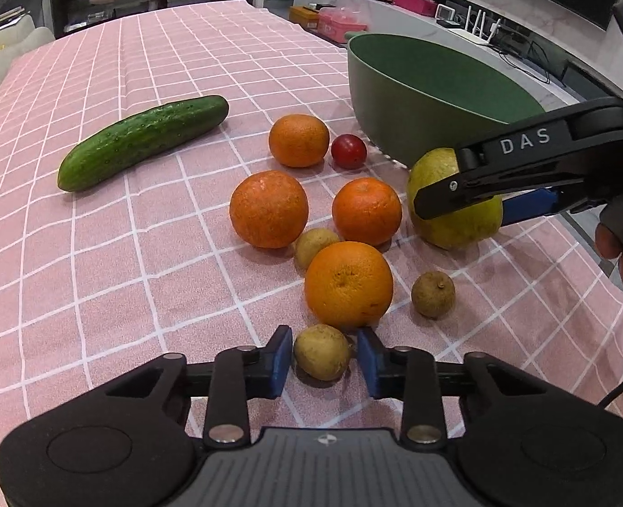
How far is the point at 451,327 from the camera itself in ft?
0.610

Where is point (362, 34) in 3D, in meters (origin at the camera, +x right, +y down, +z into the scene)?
(0.046, -0.205, 0.266)

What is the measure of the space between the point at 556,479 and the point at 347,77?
452mm

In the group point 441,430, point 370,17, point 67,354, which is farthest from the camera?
point 370,17

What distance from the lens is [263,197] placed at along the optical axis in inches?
7.11

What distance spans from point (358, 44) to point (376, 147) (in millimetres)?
101

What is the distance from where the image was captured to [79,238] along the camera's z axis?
19.4 centimetres

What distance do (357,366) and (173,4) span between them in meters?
3.799

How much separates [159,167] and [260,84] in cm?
18.0

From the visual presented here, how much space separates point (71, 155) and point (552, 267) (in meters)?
0.391

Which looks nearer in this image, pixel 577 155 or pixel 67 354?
pixel 577 155

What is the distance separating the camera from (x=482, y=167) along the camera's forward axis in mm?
122

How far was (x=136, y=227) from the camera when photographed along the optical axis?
20.5 cm

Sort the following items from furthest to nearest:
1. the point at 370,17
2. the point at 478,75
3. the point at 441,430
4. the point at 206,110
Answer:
the point at 370,17 > the point at 478,75 > the point at 206,110 > the point at 441,430

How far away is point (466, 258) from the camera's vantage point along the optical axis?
0.222 meters

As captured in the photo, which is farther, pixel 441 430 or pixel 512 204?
pixel 512 204

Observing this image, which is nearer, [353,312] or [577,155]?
[577,155]

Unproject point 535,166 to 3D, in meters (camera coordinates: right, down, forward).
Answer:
(0.085, -0.033, 0.105)

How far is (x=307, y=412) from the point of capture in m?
0.148

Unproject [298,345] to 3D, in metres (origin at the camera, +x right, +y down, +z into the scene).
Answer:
(-0.006, 0.042, 0.152)

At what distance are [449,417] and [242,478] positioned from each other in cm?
13.6

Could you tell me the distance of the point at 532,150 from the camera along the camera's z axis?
0.102 metres

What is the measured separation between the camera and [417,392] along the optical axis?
0.251 ft
